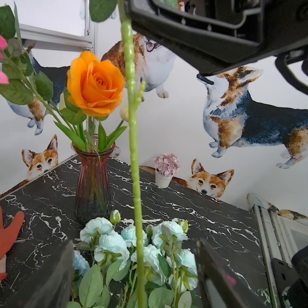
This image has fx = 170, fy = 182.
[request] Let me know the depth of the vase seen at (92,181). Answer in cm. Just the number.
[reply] 39.1
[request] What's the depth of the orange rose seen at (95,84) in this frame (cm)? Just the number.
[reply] 20.0
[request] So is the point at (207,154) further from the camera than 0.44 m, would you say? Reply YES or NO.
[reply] YES
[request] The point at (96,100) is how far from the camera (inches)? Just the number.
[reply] 8.2
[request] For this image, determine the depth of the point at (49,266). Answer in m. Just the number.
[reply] 0.067
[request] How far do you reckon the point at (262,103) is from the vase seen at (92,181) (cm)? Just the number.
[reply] 52.6
